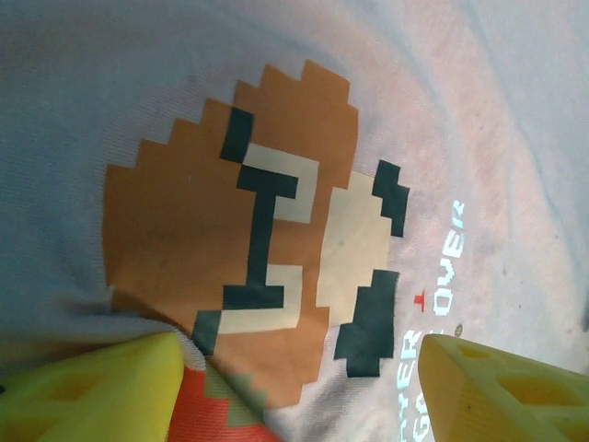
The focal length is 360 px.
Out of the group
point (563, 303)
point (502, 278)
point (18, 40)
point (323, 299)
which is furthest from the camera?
point (563, 303)

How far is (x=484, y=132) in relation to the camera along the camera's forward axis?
17.9 cm

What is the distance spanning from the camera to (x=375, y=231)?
138 millimetres

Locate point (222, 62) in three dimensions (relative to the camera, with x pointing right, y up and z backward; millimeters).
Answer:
(-19, 42, -95)

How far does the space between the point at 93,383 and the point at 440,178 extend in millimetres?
148

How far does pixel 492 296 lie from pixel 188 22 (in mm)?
203

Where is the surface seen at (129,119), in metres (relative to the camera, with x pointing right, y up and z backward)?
(-0.039, 0.024, -0.083)

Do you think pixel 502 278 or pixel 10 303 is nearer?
pixel 10 303

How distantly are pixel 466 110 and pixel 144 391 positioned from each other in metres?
0.170

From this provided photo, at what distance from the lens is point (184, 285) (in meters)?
0.095

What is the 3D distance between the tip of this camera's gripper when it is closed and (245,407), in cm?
3.2

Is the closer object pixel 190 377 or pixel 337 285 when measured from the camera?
pixel 190 377

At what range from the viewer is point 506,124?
0.192 metres

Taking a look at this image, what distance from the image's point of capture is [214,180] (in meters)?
0.097

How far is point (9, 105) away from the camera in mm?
70

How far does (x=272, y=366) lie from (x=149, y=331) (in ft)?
0.140

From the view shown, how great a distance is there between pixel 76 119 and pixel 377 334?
0.410ft

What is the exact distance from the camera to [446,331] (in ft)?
0.579

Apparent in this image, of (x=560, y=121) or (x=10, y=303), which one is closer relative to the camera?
(x=10, y=303)

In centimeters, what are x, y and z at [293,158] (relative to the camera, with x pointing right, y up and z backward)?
(0.0, 1.9, -11.2)

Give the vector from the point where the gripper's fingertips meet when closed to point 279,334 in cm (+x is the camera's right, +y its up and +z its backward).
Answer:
(-0.6, -0.2, -2.2)

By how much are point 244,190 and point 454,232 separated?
115 mm

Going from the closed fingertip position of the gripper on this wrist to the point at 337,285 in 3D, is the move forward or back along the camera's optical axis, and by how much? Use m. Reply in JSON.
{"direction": "forward", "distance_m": 0.036}

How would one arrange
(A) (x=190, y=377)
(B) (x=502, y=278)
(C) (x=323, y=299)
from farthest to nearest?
(B) (x=502, y=278), (C) (x=323, y=299), (A) (x=190, y=377)

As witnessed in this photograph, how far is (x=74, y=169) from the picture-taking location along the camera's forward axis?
77 mm

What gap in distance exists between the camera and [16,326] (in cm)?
7.4

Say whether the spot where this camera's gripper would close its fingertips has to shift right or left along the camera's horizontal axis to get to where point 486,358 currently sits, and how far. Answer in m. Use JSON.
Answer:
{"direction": "right", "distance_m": 0.039}
